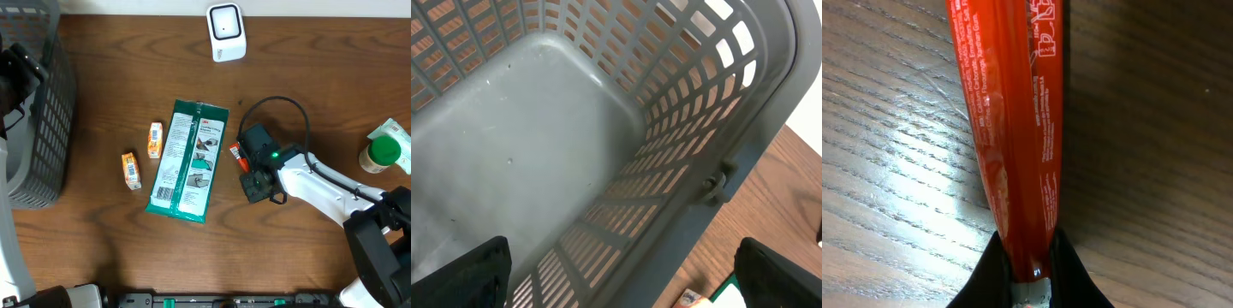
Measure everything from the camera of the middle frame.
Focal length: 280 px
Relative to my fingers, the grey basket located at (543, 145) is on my left.
